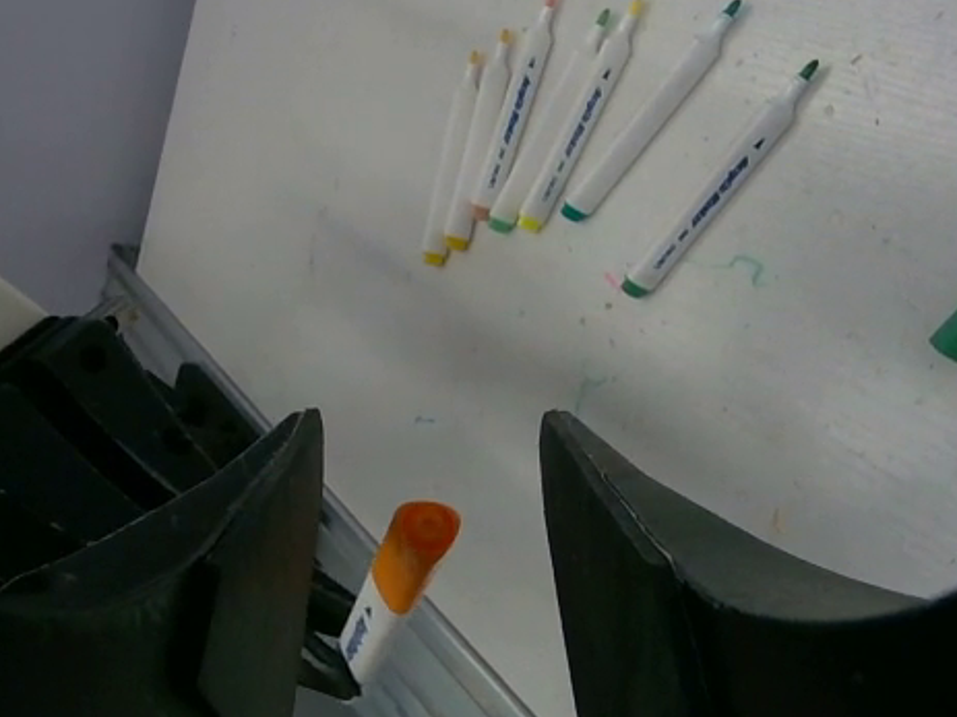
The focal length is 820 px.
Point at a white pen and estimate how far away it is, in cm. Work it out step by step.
Position in the image: (774, 122)
Edge pixels: (630, 294), (817, 68)
Apparent size = √((817 − 630)² + (294 − 68)²) = 293 px
Real size ≈ 10.9 cm
Distance = focal length × real size ÷ apparent size = 820 × 10.9 ÷ 293 = 30.5 cm
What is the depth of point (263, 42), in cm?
58.9
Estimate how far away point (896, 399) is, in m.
0.27
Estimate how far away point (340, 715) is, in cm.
48.1
